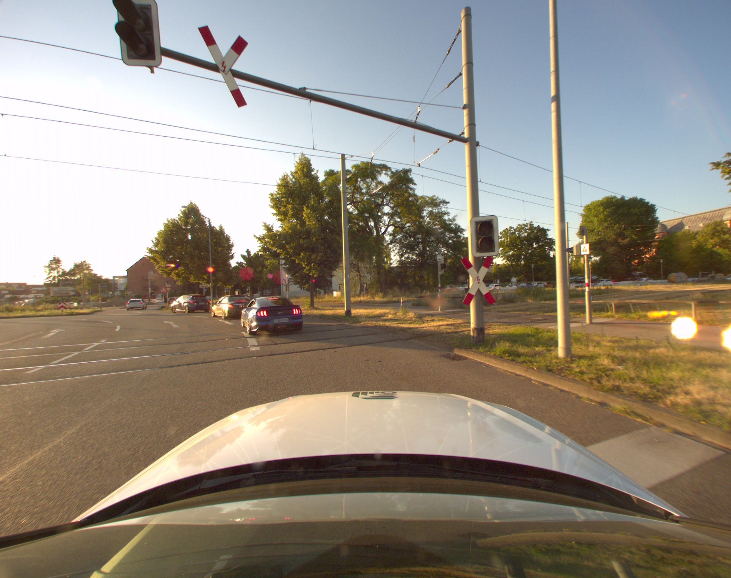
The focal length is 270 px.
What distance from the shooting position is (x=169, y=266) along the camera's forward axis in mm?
31079

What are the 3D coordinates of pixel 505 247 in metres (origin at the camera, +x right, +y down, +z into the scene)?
(36.83, -10.62, 74.69)

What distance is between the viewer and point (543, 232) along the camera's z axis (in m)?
66.2

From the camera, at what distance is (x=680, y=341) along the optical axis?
633cm

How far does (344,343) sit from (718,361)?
727 cm

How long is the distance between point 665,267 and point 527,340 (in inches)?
3190

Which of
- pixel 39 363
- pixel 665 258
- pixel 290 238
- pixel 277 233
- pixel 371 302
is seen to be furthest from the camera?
pixel 665 258

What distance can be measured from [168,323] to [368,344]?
1325 centimetres

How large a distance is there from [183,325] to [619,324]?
18.2m

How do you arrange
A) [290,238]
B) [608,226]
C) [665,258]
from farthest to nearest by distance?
[608,226] → [665,258] → [290,238]

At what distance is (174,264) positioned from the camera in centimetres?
2977

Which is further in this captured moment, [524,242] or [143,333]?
[524,242]

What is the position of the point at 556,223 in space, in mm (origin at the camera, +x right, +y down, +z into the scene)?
(3616, -1225, 5318)

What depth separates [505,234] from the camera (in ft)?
224

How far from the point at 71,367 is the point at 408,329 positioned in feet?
28.5

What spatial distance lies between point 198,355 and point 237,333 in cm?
350

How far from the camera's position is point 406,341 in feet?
25.2

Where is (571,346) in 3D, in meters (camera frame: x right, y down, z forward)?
(4.45, 1.28, 6.06)

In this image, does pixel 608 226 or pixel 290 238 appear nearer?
pixel 290 238

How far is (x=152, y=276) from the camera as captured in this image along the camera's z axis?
77431 millimetres

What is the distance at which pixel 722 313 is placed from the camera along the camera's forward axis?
31.4ft

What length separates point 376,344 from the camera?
24.6 ft

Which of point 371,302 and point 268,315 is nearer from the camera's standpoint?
point 268,315
